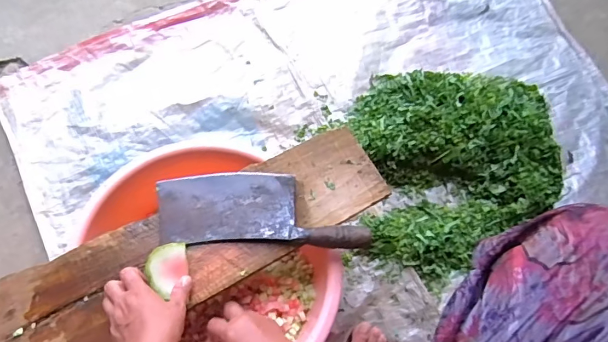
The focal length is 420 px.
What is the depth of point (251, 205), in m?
0.583
